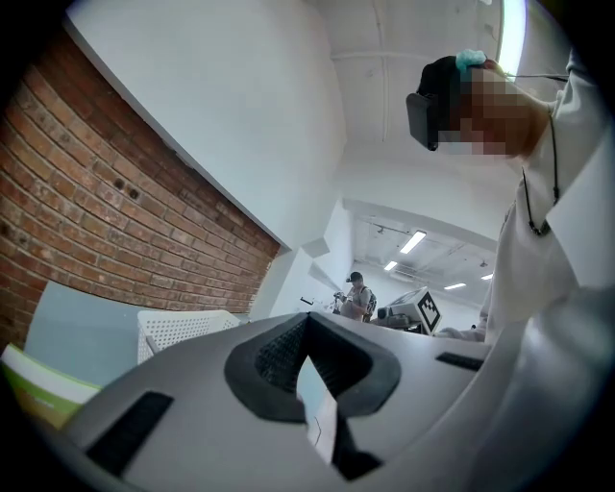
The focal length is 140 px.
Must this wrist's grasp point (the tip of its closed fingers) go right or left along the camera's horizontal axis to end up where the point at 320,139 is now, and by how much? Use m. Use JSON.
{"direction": "right", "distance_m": 0.092}

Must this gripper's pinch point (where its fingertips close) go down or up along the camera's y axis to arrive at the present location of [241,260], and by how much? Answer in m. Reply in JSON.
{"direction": "down", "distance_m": 0.072}

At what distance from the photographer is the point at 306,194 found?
1.23m

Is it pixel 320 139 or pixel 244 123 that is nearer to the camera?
pixel 244 123

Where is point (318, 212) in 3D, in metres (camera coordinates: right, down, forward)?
(0.085, -0.287, 1.351)

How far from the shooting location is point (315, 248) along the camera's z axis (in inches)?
55.16

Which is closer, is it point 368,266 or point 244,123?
point 244,123

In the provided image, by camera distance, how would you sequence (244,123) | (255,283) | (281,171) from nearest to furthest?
(244,123) < (281,171) < (255,283)

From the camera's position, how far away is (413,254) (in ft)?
13.11

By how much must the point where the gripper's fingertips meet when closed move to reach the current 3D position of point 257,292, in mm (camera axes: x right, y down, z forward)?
(-473, 387, 1091)

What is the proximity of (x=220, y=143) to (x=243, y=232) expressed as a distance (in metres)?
0.55

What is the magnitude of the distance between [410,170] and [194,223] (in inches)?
80.00

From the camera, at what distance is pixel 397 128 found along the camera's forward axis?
4.584 feet

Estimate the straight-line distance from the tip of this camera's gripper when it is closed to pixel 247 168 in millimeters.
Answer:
747

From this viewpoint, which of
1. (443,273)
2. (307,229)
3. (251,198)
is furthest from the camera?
(443,273)

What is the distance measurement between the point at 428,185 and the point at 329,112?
1280mm

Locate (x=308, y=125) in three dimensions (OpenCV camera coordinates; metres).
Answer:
(-0.005, -0.920, 0.947)

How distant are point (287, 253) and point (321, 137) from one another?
1.12 m

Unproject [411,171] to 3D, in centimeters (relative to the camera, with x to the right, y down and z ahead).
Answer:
(117.2, -82.3, 136.0)

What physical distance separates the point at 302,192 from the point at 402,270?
5901mm

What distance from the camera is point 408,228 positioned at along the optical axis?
303.1 centimetres

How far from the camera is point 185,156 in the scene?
0.40m

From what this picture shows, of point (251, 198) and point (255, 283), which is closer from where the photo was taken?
point (251, 198)

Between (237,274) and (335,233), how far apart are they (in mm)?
1072

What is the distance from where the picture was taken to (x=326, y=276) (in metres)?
2.69

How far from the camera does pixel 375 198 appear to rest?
137.5cm

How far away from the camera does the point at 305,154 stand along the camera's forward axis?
3.373 ft
